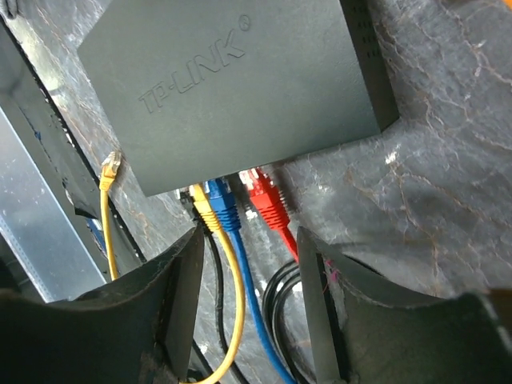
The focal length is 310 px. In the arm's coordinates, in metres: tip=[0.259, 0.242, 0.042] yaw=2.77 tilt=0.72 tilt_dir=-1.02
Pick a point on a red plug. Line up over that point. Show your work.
Red plug: at (264, 194)
Spot straight below the gripper: (271, 219)
Offset right in the picture ≈ -0.003 m
Offset up in the picture ≈ 0.015 m
Picture right, in the arm's axes = (cos(yaw), sin(yaw)) = (cos(2.77), sin(2.77)) = (-0.932, 0.363)
Picture up, in the arm's axes = (-sin(yaw), cos(yaw)) = (-0.363, -0.932)
Move = offset right · picture right + offset up · picture up = -0.003 · (-0.932, 0.363) + 0.015 · (-0.363, -0.932) = (-0.003, -0.015) m
New position = tip + move = (0.259, 0.242) + (-0.003, -0.015) = (0.256, 0.227) m
Distance to move = √((-0.003)² + (-0.015)²) = 0.015 m
Lined up to begin with (within 0.02 m)? 0.015 < 0.02, so yes
